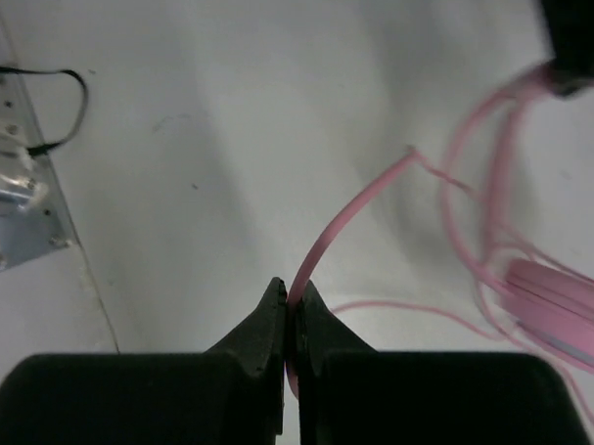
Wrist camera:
Input: Under 1 metre from the camera, the spot at pixel (339, 266)?
Options: Yes | No
Output: Yes
Input: How far away does the spot at pixel (518, 256) sit from the point where this was shot?
Options: 0.297 metres | 0.437 metres | 0.202 metres
Output: 0.437 metres
Input: For the log: distance between the spot at pixel (518, 256) and the spot at pixel (340, 50)?
Options: 0.309 metres | 0.194 metres | 0.122 metres | 0.077 metres
Output: 0.309 metres
Input: Depth reading at the spot at pixel (530, 22)?
Options: 0.314 metres | 0.448 metres
Output: 0.448 metres
Input: Can you tell how far the spot at pixel (52, 267) is from the camera?
Options: 0.390 metres | 0.182 metres | 0.267 metres
Output: 0.390 metres
Input: Tell me how far into the scene the spot at pixel (340, 50) sits, measured from the camera.
Options: 1.063 metres | 1.671 metres | 0.430 metres | 0.676 metres
Output: 0.430 metres
Input: Depth estimate for the spot at pixel (588, 388), please.
Options: 0.227 metres | 0.844 metres | 1.626 metres | 0.438 metres
Output: 0.438 metres
